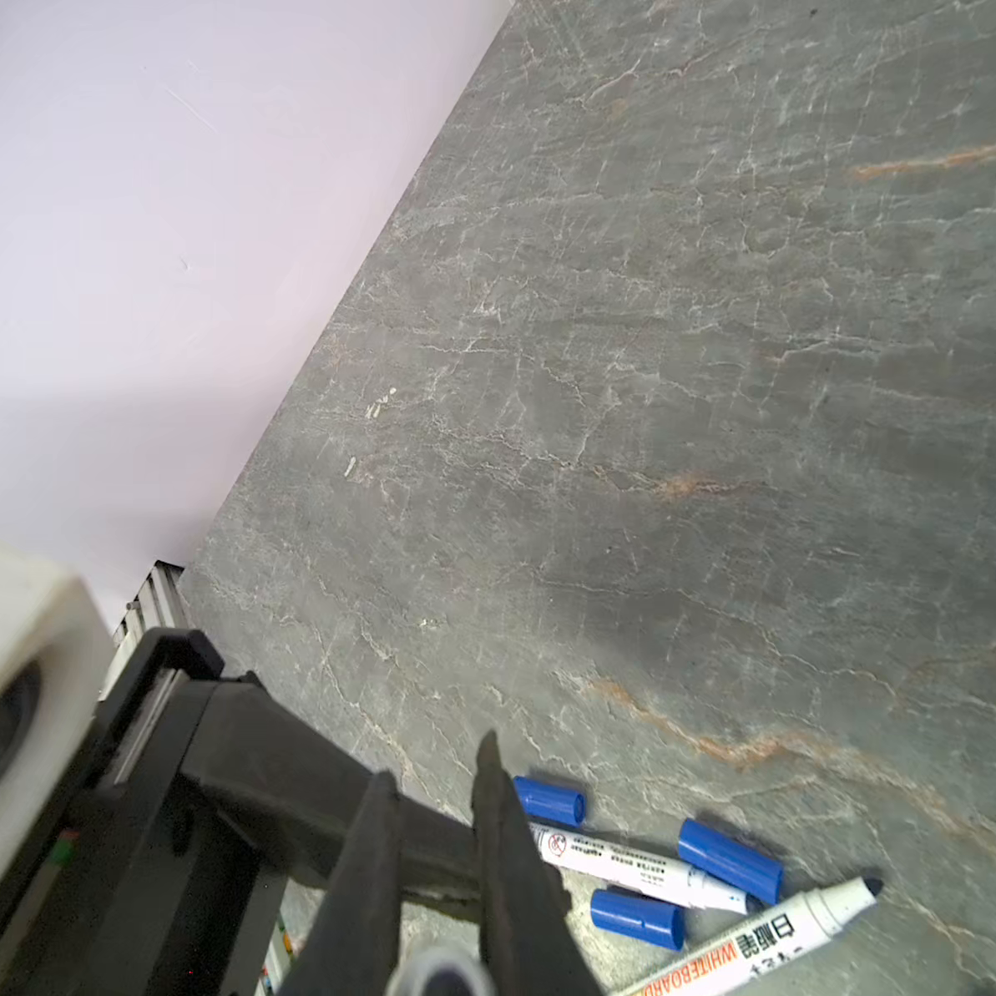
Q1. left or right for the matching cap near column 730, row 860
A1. right

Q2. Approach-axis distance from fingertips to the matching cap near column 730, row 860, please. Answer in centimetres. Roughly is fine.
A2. 6 cm

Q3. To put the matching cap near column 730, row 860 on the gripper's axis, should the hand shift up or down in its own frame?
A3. down

